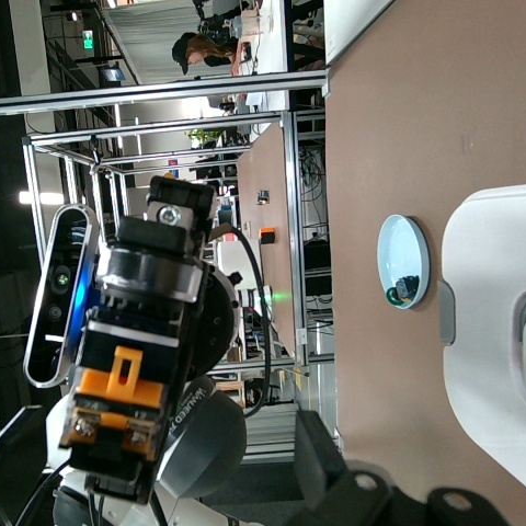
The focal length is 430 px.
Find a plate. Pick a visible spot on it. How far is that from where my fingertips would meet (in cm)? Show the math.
Where the fingertips would meet: at (174, 419), depth ≈ 16.4 cm
Plate: at (402, 247), depth ≈ 82.3 cm
Forward = object depth − fingertip depth = 82.3 − 16.4 = 65.9 cm
Right of the fingertips ≈ 40.1 cm
Down from the fingertips ≈ -9.4 cm
Total distance = √(forward² + right² + down²) = √(65.9² + 40.1² + (-9.4)²) = 77.7 cm
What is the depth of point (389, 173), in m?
0.889
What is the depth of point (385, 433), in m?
1.012
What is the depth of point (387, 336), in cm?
95.7
